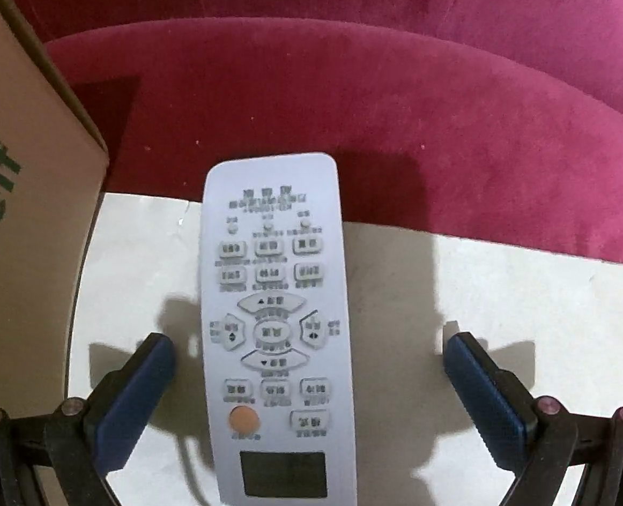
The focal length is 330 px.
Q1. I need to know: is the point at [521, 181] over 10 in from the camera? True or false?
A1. false

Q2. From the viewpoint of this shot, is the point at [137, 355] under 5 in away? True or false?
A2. true

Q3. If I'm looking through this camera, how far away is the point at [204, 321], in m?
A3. It's about 0.102 m away.

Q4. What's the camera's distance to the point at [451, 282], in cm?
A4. About 11.7 cm.

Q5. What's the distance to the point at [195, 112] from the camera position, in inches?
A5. I'd estimate 5.9 in.

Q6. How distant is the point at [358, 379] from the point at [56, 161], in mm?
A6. Estimated: 141 mm.

